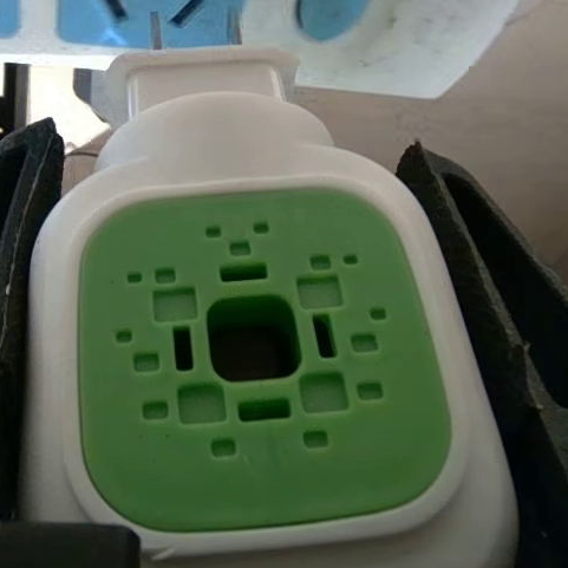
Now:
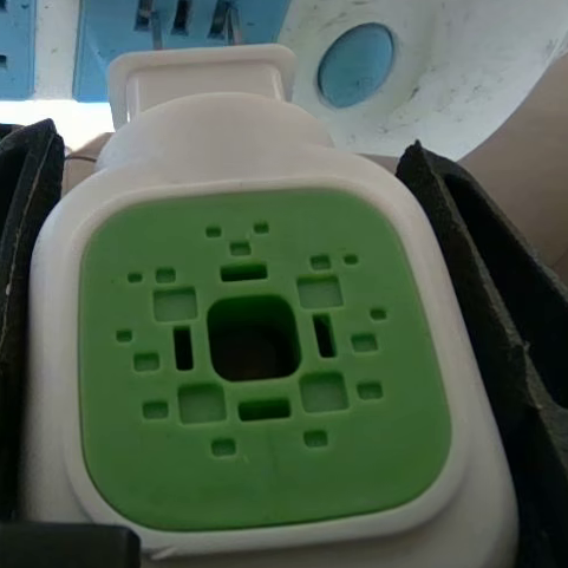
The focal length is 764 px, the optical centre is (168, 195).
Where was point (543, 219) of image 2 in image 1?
[550, 211]
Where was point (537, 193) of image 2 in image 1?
[543, 185]
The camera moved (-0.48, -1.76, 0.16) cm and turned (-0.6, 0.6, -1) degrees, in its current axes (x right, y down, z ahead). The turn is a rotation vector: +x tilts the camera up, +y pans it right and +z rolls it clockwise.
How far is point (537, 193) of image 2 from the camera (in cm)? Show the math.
Match in image 1: (543, 185)
Lens distortion: small
Without the rotation = (543, 185) rotated by (0.6, -0.6, 1) degrees = (533, 184)
Shift in y = 184 − 193 = -9 px, too small to triangulate
Depth ≈ 141.0 cm
